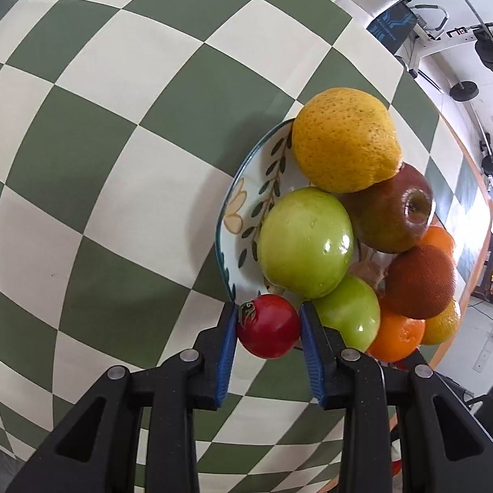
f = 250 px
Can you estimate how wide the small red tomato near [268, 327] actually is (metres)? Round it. 0.03 metres
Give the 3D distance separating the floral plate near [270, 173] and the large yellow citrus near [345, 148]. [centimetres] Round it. 5 centimetres
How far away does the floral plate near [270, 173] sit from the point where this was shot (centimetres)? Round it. 15 centimetres
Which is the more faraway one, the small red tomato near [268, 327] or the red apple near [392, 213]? the red apple
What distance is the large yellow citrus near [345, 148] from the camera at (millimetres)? 115 millimetres
